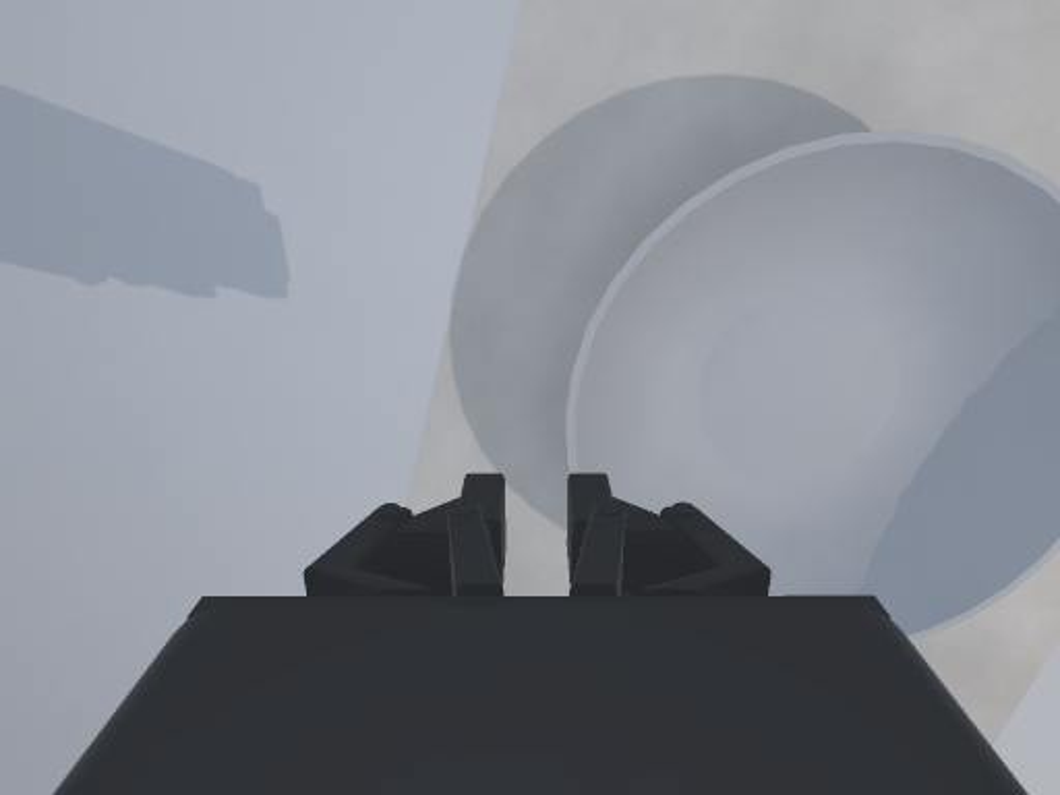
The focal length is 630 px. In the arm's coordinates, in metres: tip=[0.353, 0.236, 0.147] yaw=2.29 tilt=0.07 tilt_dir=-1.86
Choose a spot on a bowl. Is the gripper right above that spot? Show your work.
Bowl: at (845, 371)
Spot straight below the gripper: (545, 381)
Error right in the image ≈ 0.114 m
Error up in the image ≈ 0.005 m
Image right, in the arm's axes = (cos(yaw), sin(yaw)) = (cos(2.29), sin(2.29)) = (-0.659, 0.752)
Image up, in the arm's axes = (-sin(yaw), cos(yaw)) = (-0.752, -0.659)
Move = error right × image right + error up × image up = 0.114 × (-0.659, 0.752) + 0.005 × (-0.752, -0.659) = (-0.079, 0.082) m
Target = tip + move = (0.353, 0.236) + (-0.079, 0.082) = (0.274, 0.318) m
Distance to move = √((-0.079)² + 0.082²) = 0.114 m
Lined up (within 0.02 m)? 0.114 ≥ 0.02, so no
